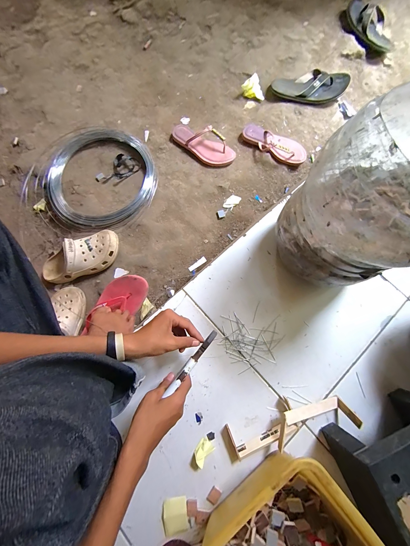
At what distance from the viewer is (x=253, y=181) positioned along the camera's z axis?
2.365 ft

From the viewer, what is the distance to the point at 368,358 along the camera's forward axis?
1.650 feet

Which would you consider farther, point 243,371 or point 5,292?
point 243,371

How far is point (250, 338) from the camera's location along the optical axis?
0.508m

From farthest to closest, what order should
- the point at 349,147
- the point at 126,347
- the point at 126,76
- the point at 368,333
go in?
the point at 126,76
the point at 368,333
the point at 126,347
the point at 349,147

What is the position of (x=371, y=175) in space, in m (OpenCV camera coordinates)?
(0.195, -0.114, 0.255)

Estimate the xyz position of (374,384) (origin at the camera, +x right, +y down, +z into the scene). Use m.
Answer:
(0.388, 0.256, 0.500)

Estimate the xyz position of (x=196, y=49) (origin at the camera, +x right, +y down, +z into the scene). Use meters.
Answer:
(-0.031, -0.834, 0.810)

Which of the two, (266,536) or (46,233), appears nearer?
(266,536)

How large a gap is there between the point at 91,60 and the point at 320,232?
1060 mm

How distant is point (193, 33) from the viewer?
0.858 m

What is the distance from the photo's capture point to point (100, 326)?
47.2 centimetres

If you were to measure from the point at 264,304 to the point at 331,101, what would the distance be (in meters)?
0.765

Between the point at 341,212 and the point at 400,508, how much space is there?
450 mm

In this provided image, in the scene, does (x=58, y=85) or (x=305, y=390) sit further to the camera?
(x=58, y=85)

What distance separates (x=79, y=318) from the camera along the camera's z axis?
592 millimetres

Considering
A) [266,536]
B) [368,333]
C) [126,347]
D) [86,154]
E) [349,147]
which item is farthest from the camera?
[86,154]

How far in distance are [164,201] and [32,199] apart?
17.33 inches

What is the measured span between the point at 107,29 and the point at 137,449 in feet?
4.381

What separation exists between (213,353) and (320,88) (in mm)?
944

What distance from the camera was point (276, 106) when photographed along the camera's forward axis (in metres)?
0.764

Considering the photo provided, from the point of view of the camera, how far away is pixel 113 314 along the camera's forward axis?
51.8cm

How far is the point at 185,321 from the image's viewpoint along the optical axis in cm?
42.2
